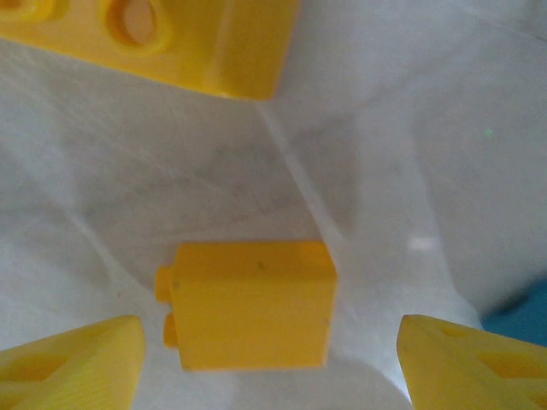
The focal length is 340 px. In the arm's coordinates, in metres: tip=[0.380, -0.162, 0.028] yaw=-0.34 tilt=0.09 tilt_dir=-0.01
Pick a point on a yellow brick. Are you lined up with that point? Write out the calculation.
Yellow brick: at (252, 303)
Where the gripper would land: (271, 333)
Error right in the picture ~ -0.005 m
Error up in the picture ~ 0.017 m
Picture right, in the arm's axes = (cos(yaw), sin(yaw)) = (cos(-0.34), sin(-0.34)) = (0.943, -0.333)
Picture up, in the arm's axes = (-sin(yaw), cos(yaw)) = (0.333, 0.943)
Move = error right * picture right + error up * picture up = -0.005 * (0.943, -0.333) + 0.017 * (0.333, 0.943) = (0.001, 0.018) m
Goal = tip + move = (0.380, -0.162) + (0.001, 0.018) = (0.381, -0.144) m
Distance to move = sqrt(0.001**2 + 0.018**2) = 0.018 m
Lined up (within 0.02 m)? 0.018 < 0.02, so yes
